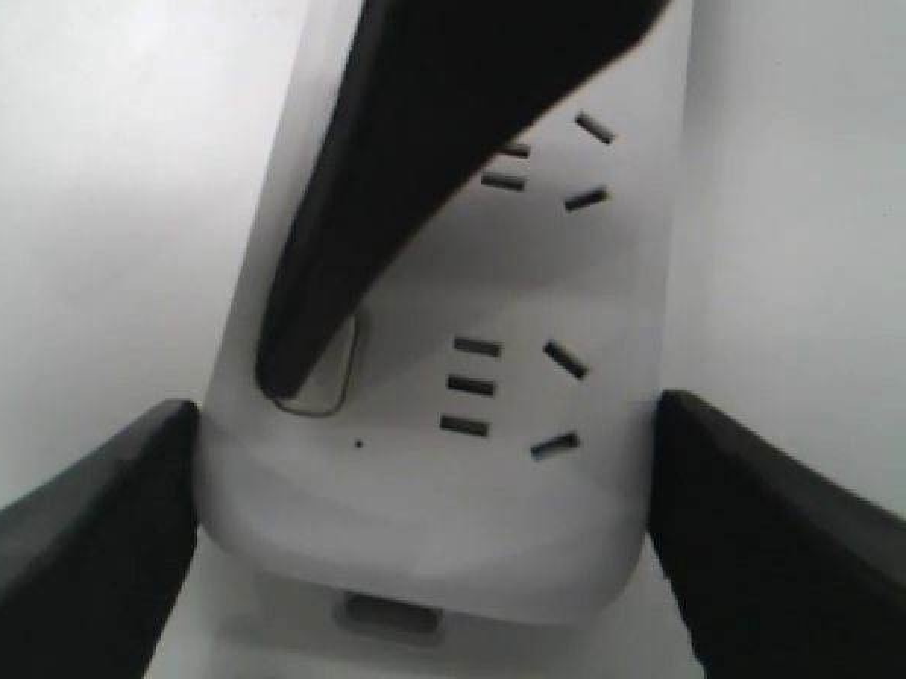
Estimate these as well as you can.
Would a rightward motion of the gripper carry it away from the power strip at (542, 514)?
no
From the camera's perspective, does the hand sit right or left of the end switch at (337, 388)?
right
With the power strip at (542, 514) as the fixed target, is the end switch at (337, 388) moved down or up in the image?
down
